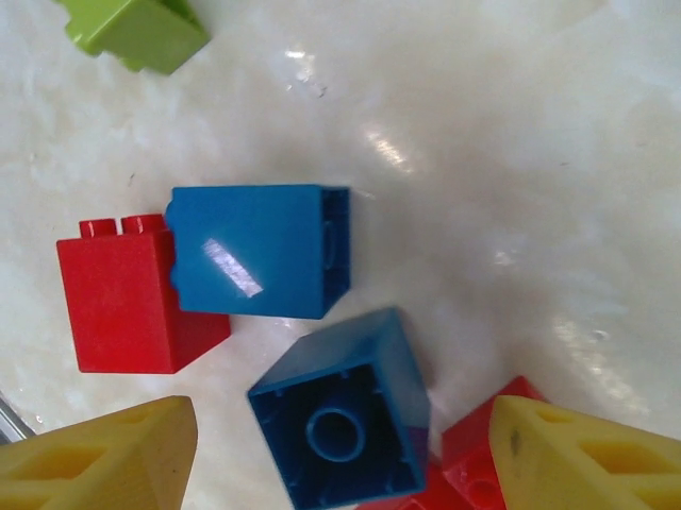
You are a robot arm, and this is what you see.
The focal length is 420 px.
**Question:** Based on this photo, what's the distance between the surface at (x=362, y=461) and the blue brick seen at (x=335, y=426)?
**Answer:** 1.2 cm

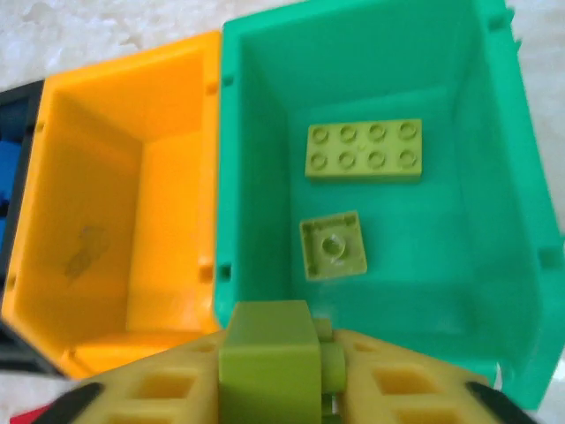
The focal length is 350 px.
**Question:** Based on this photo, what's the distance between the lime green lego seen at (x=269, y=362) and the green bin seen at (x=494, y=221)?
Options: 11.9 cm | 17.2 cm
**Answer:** 11.9 cm

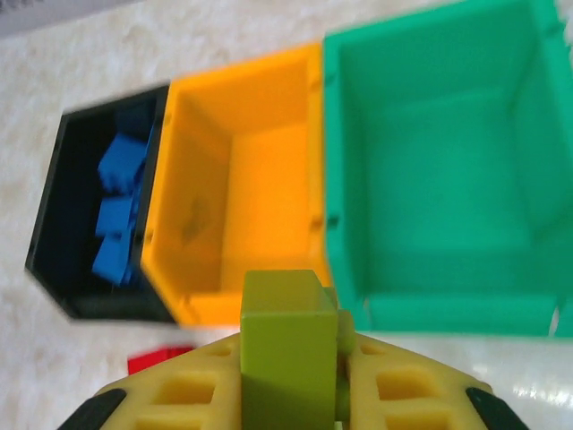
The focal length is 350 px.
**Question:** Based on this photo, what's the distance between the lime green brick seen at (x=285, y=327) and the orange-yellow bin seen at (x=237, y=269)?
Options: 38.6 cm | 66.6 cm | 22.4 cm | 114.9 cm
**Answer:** 22.4 cm

